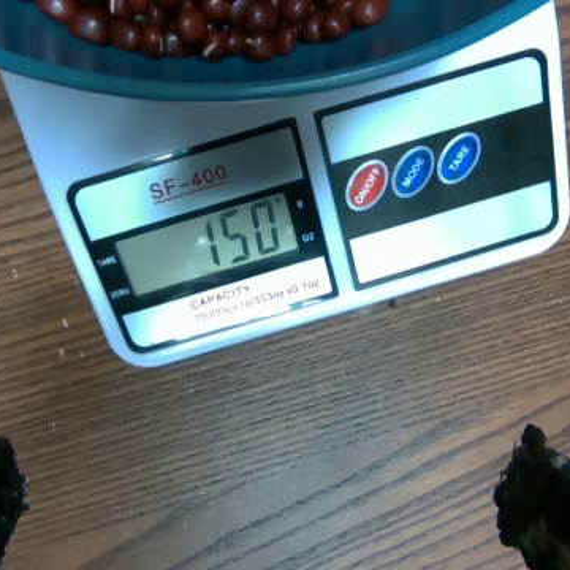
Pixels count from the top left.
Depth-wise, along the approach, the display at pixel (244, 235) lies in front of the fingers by 0.075 m.
